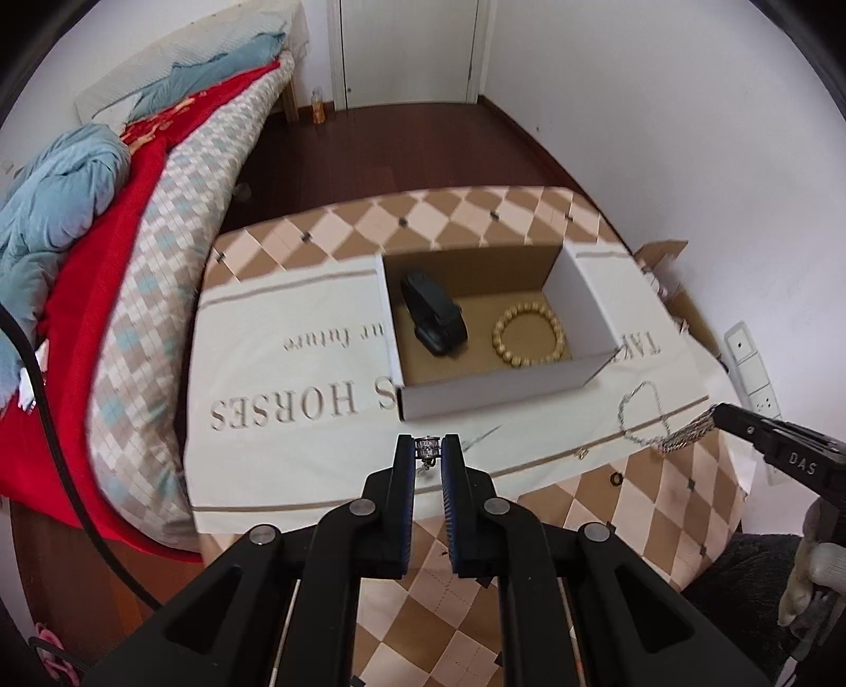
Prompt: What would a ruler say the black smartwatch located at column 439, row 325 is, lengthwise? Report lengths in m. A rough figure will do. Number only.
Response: 0.07

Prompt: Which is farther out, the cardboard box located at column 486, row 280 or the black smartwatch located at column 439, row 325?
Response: cardboard box

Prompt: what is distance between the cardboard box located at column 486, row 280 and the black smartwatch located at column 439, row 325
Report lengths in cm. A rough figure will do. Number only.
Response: 8

